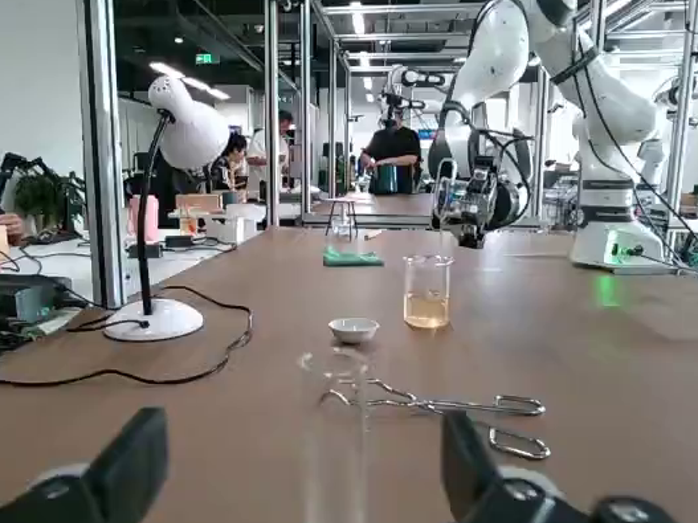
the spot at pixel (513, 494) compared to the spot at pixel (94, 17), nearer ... The spot at pixel (513, 494)
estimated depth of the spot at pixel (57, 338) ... 27.5 inches
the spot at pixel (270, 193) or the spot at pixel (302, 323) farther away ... The spot at pixel (270, 193)
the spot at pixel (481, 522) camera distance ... 3.5 inches
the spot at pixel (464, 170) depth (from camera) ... 40.2 inches
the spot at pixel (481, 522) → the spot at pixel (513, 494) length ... 0.5 inches
